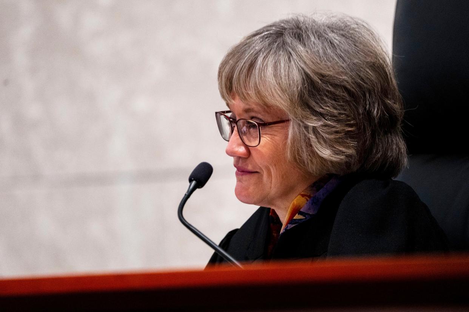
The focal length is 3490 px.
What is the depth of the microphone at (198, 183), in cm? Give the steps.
Edge pixels: (203, 161), (233, 264)
Actual size parallel to the image plane: about 14.2 cm
Apparent size = sqrt((233 - 203)^2 + (264 - 161)^2) = 107 px
Depth = focal length * actual size / apparent size = 3490 * 14.2 / 107 = 463.2 cm
